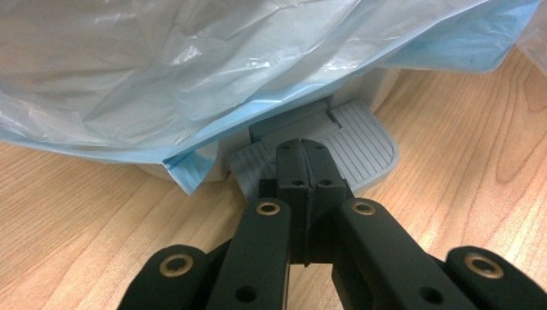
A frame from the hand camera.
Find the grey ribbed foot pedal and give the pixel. (358,146)
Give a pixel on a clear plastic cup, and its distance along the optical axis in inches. The camera can't see the clear plastic cup from here.
